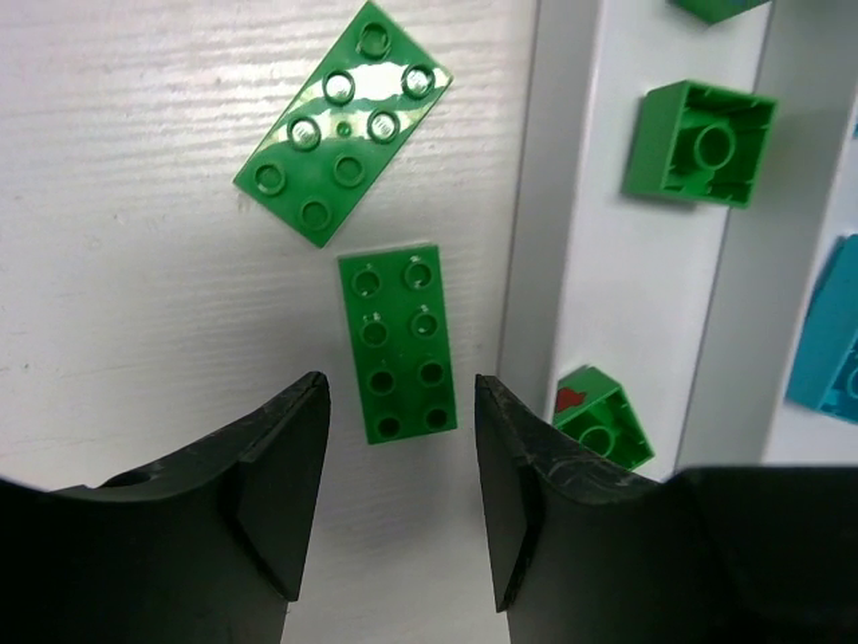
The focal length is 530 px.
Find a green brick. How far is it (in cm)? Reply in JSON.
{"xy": [377, 83], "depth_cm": 14.9}
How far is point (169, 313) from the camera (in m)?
0.164
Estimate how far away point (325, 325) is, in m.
0.173
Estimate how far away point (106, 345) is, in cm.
16.3
